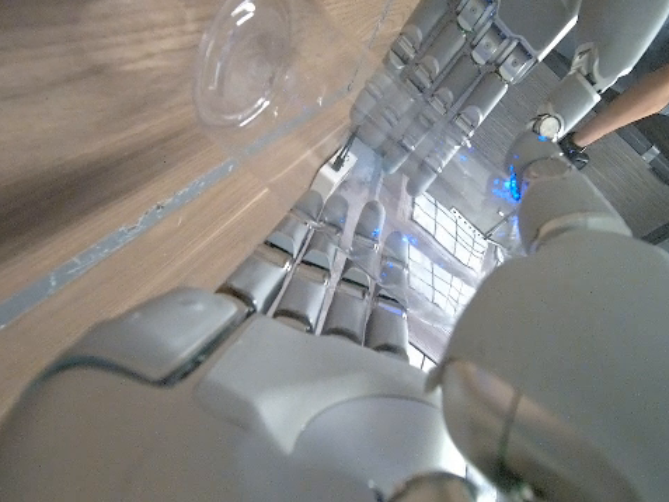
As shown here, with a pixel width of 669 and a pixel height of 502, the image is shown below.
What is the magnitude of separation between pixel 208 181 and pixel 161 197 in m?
0.05

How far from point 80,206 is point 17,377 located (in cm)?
12.3

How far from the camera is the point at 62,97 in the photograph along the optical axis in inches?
5.06

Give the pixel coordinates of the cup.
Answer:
(248, 55)

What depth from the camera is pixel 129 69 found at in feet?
0.47

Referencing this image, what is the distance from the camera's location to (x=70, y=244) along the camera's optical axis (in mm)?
179

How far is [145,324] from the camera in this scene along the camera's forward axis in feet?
0.22

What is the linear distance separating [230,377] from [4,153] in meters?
0.13

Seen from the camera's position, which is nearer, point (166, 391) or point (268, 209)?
point (166, 391)

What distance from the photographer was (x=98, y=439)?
1.99 inches

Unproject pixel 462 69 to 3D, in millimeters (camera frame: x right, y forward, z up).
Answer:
(90, 215, 117)

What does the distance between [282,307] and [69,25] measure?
0.11 meters

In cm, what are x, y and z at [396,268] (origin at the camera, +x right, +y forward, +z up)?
(2.7, 13.3, -0.7)

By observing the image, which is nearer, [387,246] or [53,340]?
[387,246]

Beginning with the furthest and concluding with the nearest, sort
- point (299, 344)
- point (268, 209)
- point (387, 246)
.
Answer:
point (268, 209) > point (387, 246) > point (299, 344)

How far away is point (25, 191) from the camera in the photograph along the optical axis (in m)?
0.14

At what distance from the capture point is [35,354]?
0.21 metres

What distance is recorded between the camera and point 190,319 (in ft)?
0.24
